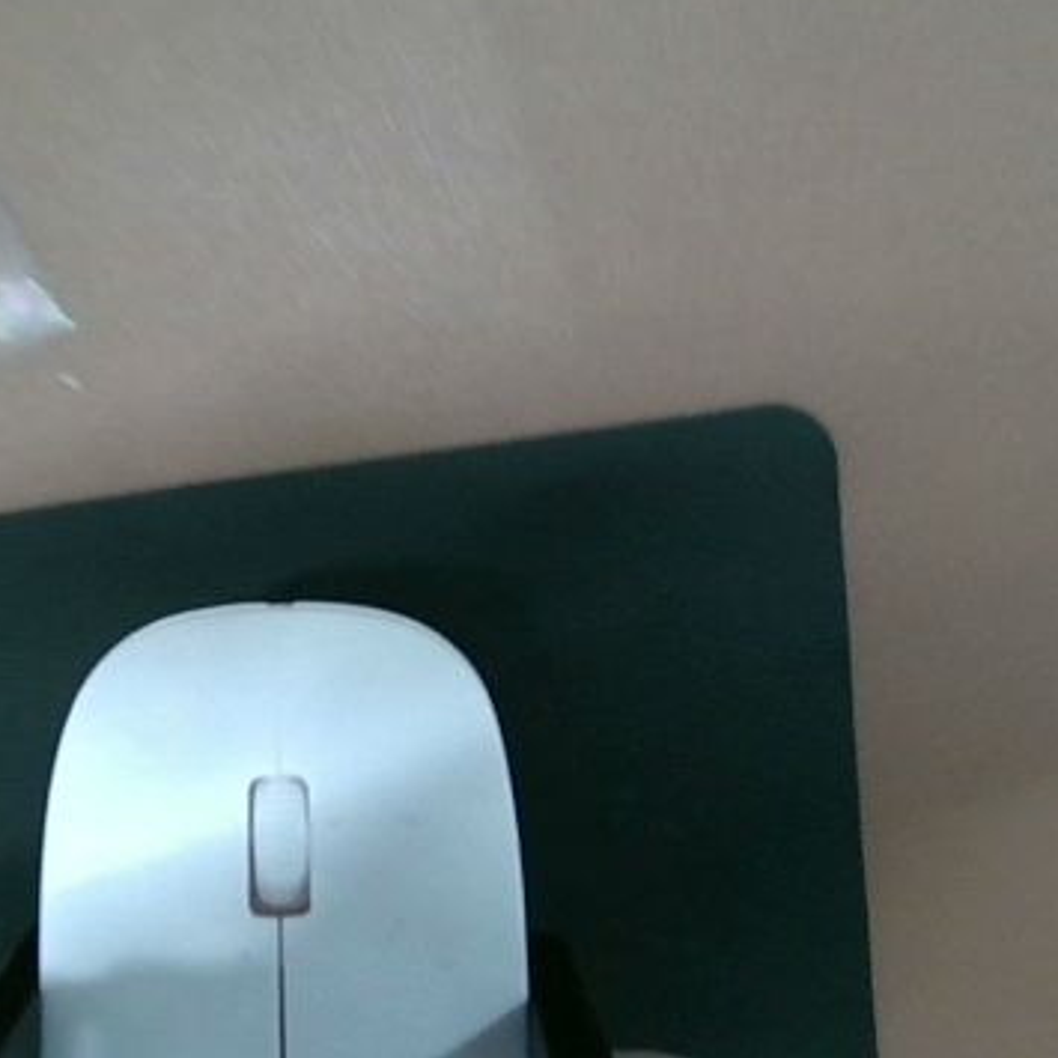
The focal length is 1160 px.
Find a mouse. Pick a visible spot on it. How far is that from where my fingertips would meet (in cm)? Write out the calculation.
Where the fingertips would meet: pixel (294, 986), depth ≈ 16.4 cm
Mouse: pixel (287, 970), depth ≈ 14.3 cm
Forward = object depth − fingertip depth = 14.3 − 16.4 = -2.1 cm
Right of the fingertips ≈ 0.0 cm
Down from the fingertips ≈ -1.0 cm
Straight-line distance = √(forward² + right² + down²) = √((-2.1)² + 0.0² + (-1.0)²) = 2.3 cm
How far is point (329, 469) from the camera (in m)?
0.19
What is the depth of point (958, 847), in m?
0.20
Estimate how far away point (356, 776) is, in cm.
14.8
